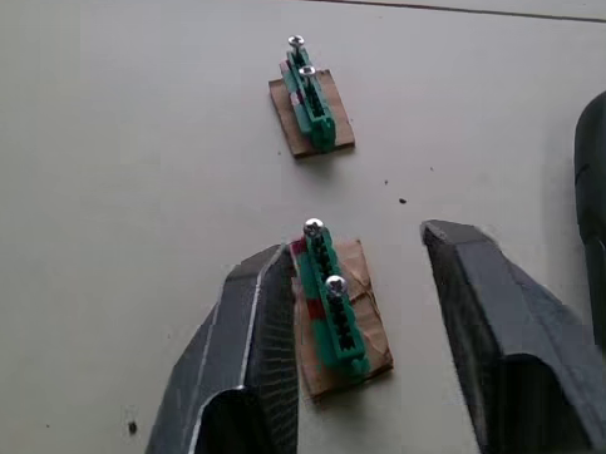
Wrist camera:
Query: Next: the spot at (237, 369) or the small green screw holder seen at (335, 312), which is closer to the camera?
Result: spot at (237, 369)
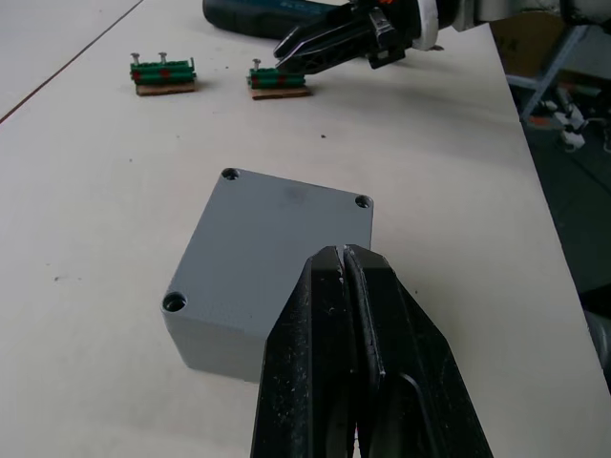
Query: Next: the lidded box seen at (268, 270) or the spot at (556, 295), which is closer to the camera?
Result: lidded box seen at (268, 270)
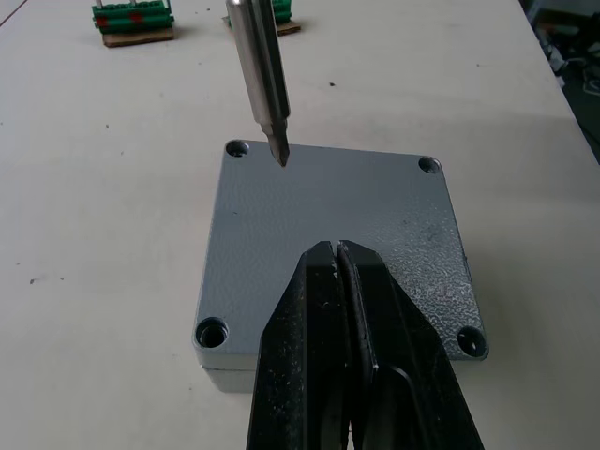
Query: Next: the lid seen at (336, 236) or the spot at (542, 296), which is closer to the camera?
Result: lid seen at (336, 236)
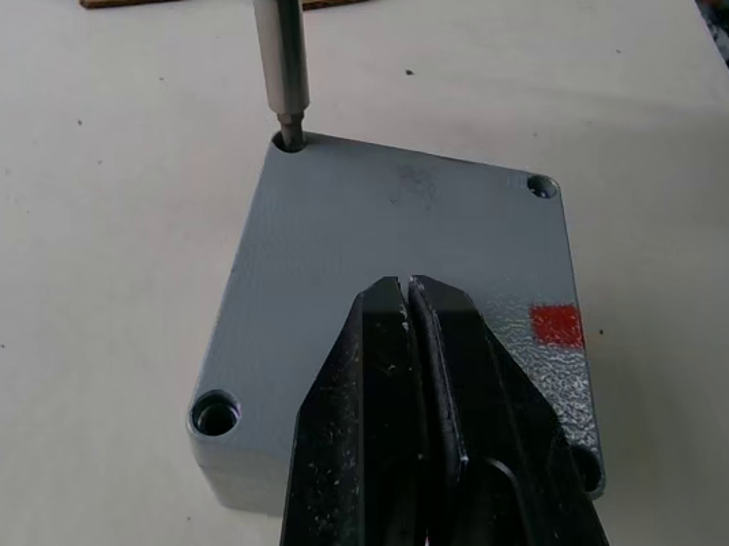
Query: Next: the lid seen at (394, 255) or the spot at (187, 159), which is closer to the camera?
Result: lid seen at (394, 255)
